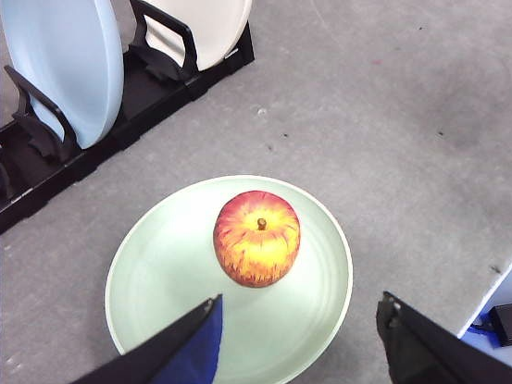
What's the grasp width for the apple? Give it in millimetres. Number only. 67
